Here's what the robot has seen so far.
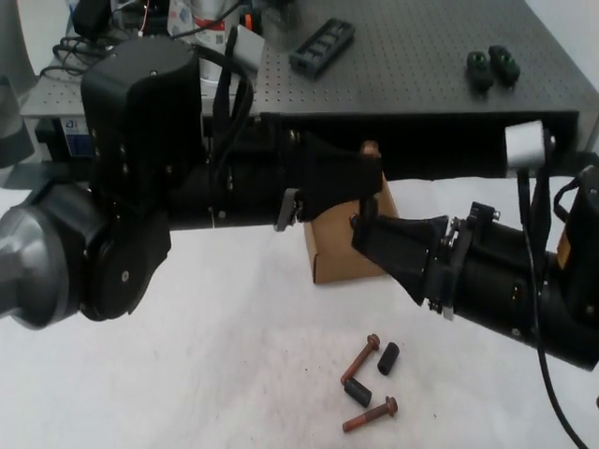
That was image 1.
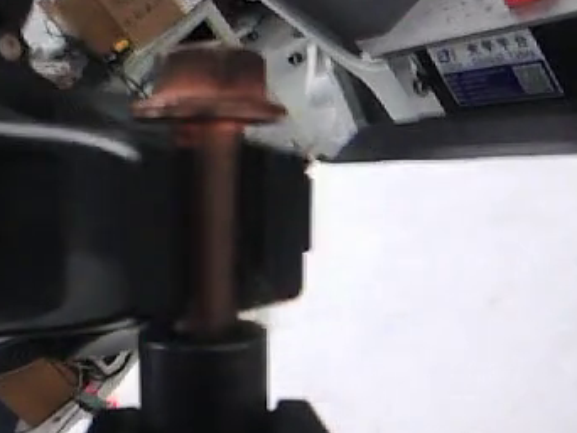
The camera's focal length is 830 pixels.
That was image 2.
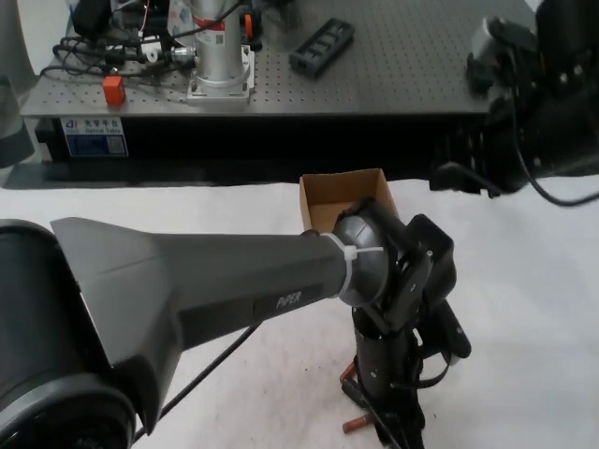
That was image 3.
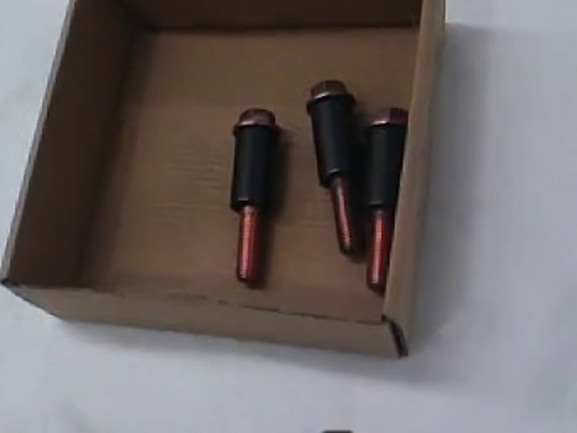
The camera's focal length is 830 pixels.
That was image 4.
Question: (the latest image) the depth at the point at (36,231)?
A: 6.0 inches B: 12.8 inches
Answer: B

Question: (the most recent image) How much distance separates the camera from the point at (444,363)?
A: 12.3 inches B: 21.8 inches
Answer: A

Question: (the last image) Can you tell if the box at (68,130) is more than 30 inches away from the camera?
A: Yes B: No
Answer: B

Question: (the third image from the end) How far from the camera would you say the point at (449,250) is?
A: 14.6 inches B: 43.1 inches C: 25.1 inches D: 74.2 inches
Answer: C

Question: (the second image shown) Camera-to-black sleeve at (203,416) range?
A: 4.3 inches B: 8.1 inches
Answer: A

